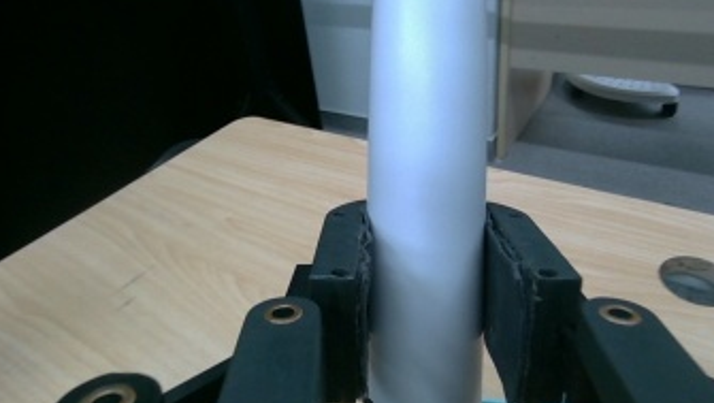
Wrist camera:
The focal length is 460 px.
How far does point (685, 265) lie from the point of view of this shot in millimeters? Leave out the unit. 326
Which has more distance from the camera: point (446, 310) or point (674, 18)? point (674, 18)
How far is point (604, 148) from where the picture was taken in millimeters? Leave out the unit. 1411
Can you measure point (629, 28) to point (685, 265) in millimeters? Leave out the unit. 988
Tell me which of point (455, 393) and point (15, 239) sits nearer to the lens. point (455, 393)
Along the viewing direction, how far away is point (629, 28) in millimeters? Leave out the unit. 1089
